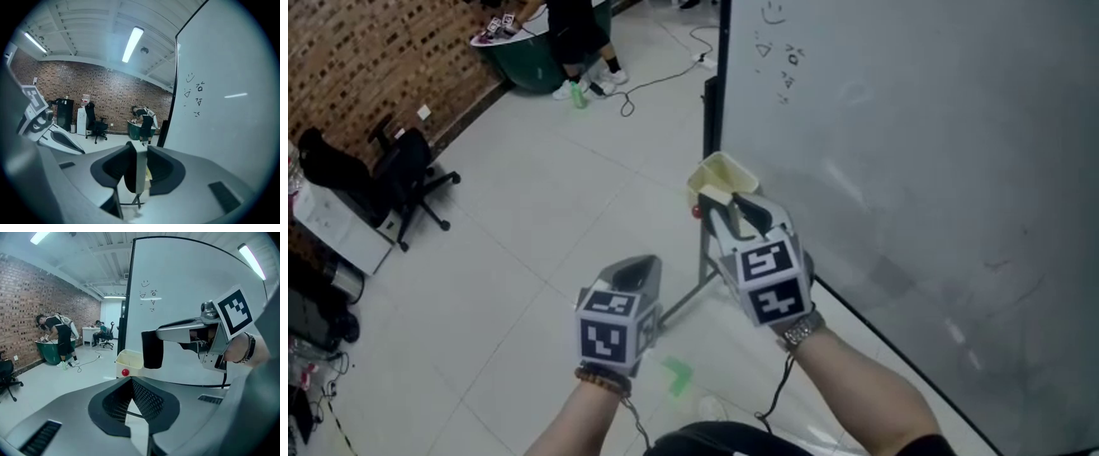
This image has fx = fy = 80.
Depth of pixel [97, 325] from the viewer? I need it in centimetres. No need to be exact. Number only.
325
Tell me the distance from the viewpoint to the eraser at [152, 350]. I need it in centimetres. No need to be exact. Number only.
19
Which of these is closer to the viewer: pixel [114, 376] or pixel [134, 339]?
pixel [134, 339]
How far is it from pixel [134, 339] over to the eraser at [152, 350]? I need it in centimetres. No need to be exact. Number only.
20
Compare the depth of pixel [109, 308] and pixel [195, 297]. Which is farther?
pixel [109, 308]
